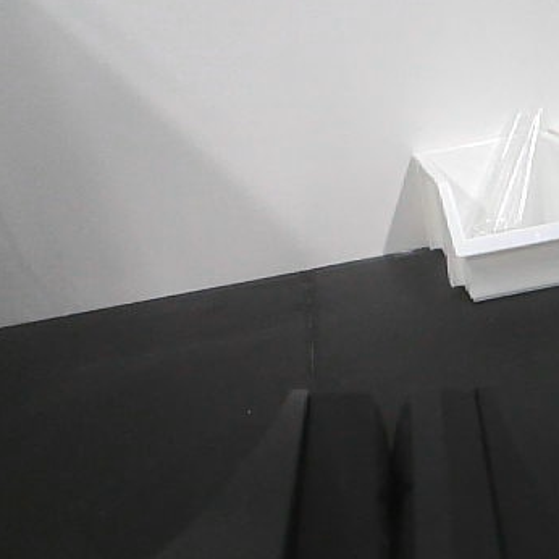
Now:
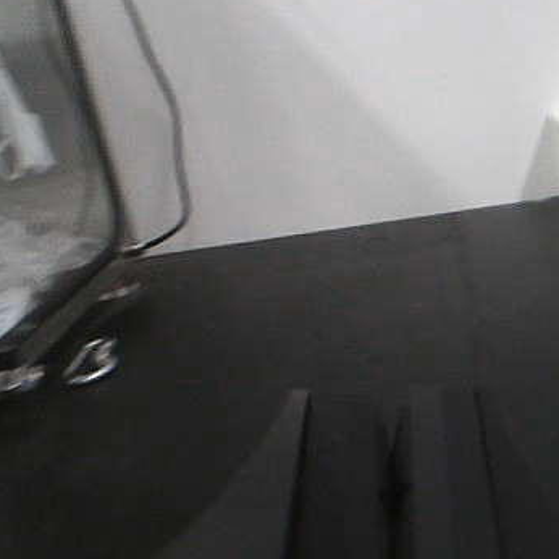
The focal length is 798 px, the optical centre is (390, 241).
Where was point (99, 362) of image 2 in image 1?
out of view
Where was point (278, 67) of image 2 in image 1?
[88, 106]
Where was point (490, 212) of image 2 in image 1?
[349, 270]
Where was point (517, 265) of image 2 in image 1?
[375, 345]
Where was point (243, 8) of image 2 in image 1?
[38, 37]
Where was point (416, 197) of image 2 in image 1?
[264, 255]
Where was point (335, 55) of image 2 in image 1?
[157, 92]
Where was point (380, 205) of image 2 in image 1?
[222, 266]
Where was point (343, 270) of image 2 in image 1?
[167, 356]
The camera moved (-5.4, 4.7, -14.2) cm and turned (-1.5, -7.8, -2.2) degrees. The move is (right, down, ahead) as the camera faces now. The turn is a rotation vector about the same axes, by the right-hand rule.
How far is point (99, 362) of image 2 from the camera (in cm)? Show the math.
Match in image 1: out of view, so can't triangulate
Depth by eye ≈ 74.0 cm
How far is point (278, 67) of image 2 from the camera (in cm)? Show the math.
Match in image 1: (88, 106)
Lens distortion: small
With the camera's turn undone = (88, 106) rotated by (1.5, 7.8, 2.2) degrees = (211, 81)
Disparity in x = 211 - 278 = -67 px
Pixels from centre = 211 - 390 = -179 px
Depth = (focal length × move right - pixels from centre × move ahead) / disparity = (798 × (-5.4) - (-179) × (-14.2)) / (-67) = (-4309.2 - 2541.8) / (-67) = -6851 / (-67) = 102.3 cm
